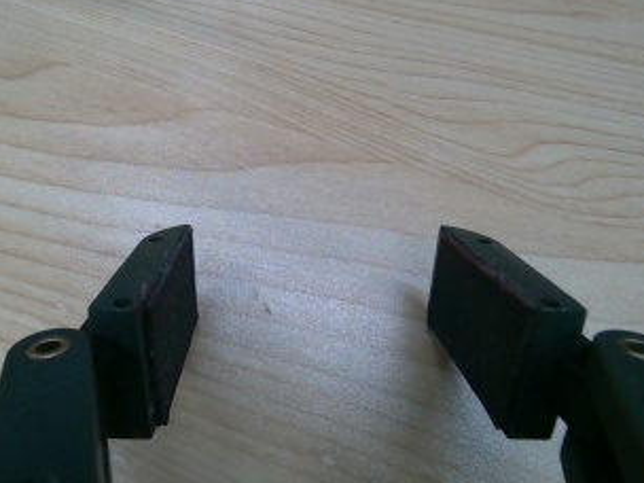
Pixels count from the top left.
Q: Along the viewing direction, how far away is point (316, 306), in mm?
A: 112 mm
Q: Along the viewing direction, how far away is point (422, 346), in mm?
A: 110 mm
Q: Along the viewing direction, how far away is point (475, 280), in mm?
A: 83 mm
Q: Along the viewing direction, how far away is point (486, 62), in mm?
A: 162 mm
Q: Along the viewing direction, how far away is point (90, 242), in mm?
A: 114 mm
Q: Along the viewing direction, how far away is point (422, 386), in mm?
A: 105 mm
